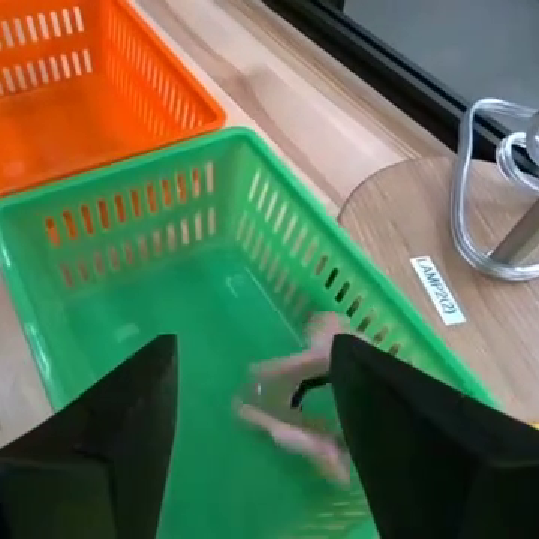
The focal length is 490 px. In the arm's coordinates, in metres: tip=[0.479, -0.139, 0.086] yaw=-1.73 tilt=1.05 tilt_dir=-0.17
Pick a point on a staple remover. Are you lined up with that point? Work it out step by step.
Staple remover: pixel (295, 407)
Going straight down, the gripper lands at: (242, 473)
Offset right in the picture ≈ 0.020 m
Offset up in the picture ≈ 0.021 m
Picture right, in the arm's axes = (cos(yaw), sin(yaw)) = (cos(-1.73), sin(-1.73)) = (-0.159, -0.987)
Picture up, in the arm's axes = (-sin(yaw), cos(yaw)) = (0.987, -0.159)
Move = offset right × picture right + offset up × picture up = 0.020 × (-0.159, -0.987) + 0.021 × (0.987, -0.159) = (0.018, -0.023) m
New position = tip + move = (0.479, -0.139) + (0.018, -0.023) = (0.497, -0.162) m
Length of the move = √(0.018² + (-0.023)²) = 0.029 m
Lined up (within 0.02 m)? 0.029 ≥ 0.02, so no
